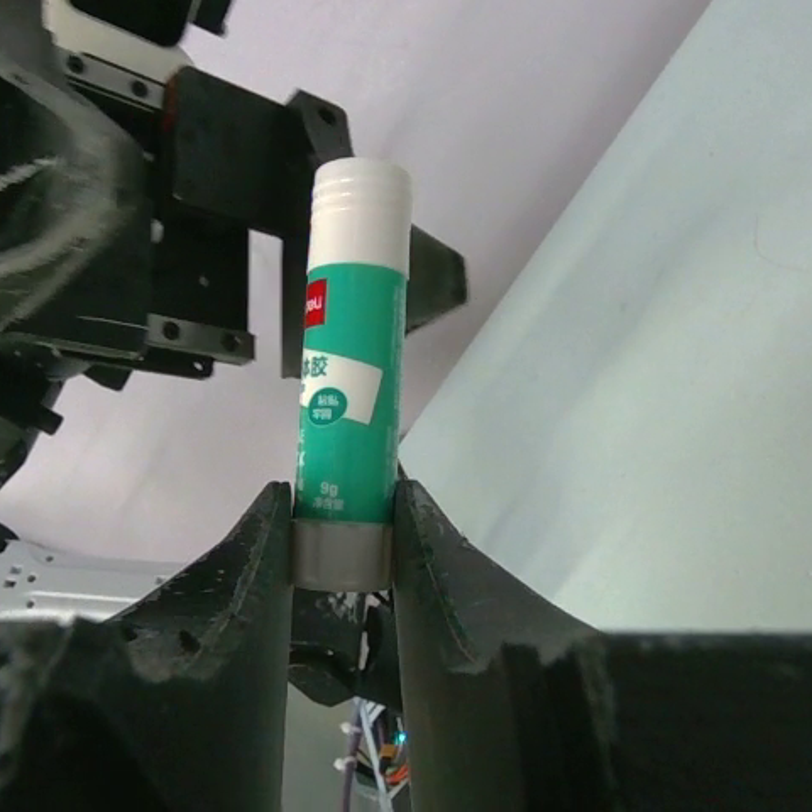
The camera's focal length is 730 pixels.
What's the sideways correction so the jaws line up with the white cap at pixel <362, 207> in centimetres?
Right by 0.4 centimetres
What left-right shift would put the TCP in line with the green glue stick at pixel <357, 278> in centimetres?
Right by 0.3 centimetres
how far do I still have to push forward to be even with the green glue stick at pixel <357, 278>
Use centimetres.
2.3 centimetres
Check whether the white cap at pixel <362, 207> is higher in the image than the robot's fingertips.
Yes
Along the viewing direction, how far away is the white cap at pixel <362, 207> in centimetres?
13.6 centimetres
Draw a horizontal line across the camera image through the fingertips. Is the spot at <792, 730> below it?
Yes
